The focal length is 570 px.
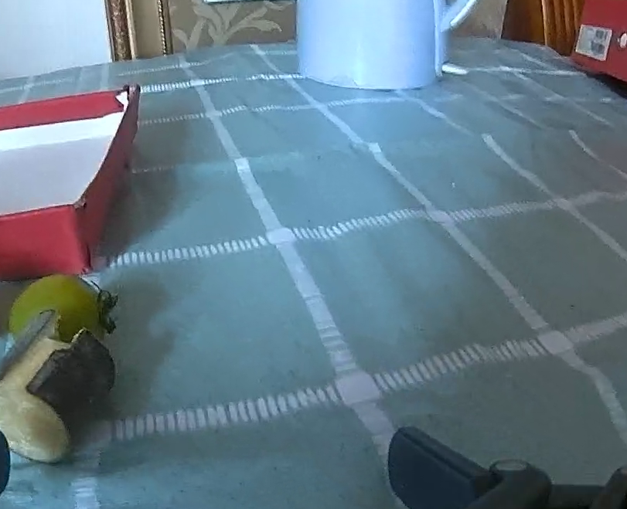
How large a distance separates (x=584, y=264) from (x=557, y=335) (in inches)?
2.68

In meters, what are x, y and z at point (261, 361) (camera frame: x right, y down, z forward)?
(-0.018, 0.038, 0.204)

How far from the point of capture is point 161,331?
21.6cm

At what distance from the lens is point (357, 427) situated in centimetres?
17.8

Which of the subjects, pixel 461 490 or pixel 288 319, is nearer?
pixel 461 490

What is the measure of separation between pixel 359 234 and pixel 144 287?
108mm

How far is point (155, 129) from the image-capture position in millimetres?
425

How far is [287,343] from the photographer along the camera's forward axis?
0.702 ft

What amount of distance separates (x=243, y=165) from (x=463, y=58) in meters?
0.42

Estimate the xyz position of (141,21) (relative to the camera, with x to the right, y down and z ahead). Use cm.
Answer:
(-21.8, -31.7, 70.6)

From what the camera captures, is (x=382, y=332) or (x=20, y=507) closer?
(x=20, y=507)

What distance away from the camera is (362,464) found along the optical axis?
16.5 centimetres

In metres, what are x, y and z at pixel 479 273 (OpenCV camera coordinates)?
(0.077, 0.008, 0.260)

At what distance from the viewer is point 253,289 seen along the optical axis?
0.24m

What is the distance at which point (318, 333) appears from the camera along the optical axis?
220 millimetres

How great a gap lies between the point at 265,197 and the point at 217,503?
0.20m

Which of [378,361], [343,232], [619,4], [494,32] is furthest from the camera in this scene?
[494,32]

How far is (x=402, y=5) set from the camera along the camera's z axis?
50.4 centimetres

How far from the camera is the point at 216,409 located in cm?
18.2

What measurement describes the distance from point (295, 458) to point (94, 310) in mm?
85

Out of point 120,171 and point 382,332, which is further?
point 120,171

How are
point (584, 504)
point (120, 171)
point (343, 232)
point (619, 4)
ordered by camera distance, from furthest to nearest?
point (619, 4), point (120, 171), point (343, 232), point (584, 504)

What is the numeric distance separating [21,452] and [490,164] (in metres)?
0.33
